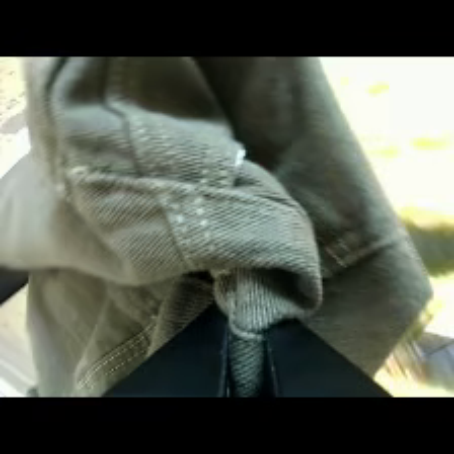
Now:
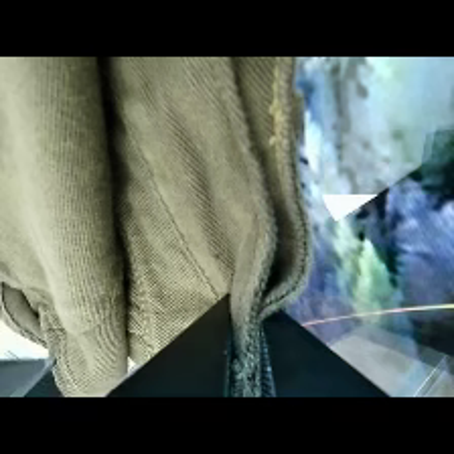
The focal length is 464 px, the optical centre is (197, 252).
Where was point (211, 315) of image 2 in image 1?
on the gripper
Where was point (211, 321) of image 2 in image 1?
on the gripper
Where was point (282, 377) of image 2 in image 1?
on the gripper
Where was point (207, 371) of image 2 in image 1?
on the gripper
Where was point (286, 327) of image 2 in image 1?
on the gripper
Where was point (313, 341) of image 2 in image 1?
on the gripper
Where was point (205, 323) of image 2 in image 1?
on the gripper
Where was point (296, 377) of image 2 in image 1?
on the gripper
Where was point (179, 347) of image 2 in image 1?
on the gripper
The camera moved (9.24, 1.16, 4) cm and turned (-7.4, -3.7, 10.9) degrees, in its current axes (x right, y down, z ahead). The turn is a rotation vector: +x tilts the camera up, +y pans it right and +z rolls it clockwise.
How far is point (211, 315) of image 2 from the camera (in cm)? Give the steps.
Match in image 1: it moves with the camera, so can't triangulate
Depth ~ 14.3 cm
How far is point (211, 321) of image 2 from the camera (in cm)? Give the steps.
Match in image 1: it moves with the camera, so can't triangulate
Depth ~ 13.9 cm
